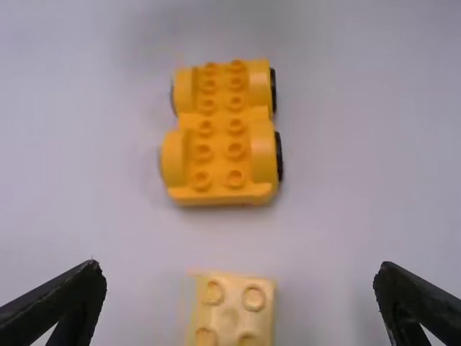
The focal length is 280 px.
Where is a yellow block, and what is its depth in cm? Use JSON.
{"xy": [232, 311], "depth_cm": 10.5}
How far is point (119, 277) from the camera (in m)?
0.138
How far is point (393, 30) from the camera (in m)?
0.204
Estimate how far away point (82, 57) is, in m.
0.236
